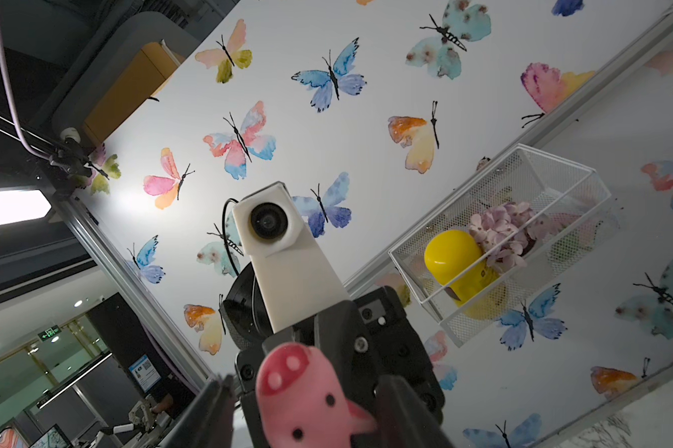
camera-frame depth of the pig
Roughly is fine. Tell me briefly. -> The pig sits about 8 cm away.
